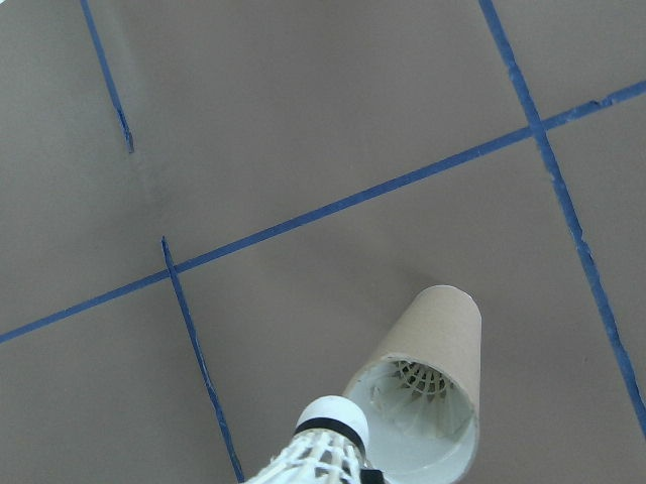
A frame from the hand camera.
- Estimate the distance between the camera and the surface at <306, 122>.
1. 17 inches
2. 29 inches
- 1. 17 inches
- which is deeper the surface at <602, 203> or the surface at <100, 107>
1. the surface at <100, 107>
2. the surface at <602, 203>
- 1. the surface at <100, 107>
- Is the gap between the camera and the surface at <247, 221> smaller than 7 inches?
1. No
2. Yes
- 1. No
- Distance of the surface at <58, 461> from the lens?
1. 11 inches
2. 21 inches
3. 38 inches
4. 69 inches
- 2. 21 inches
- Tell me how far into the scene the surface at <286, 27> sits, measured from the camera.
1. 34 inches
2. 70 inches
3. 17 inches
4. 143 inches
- 3. 17 inches
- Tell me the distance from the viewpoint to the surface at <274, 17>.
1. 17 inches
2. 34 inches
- 1. 17 inches
